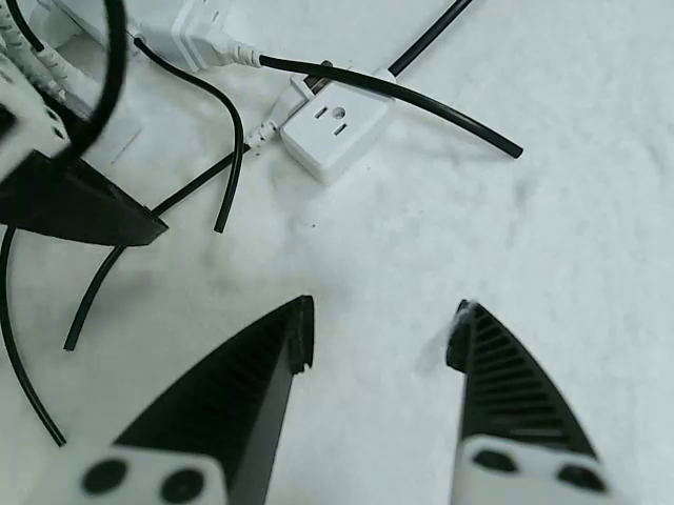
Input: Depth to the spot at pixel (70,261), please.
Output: 0.228m.
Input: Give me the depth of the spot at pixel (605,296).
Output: 0.190m.
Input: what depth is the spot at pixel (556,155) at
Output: 0.206m.
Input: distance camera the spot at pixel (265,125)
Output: 0.223m.
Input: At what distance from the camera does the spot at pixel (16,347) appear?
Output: 0.219m.
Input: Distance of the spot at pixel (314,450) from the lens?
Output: 0.192m.
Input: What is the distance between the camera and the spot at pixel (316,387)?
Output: 0.198m.
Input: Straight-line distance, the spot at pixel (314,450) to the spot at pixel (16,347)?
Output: 0.144m.
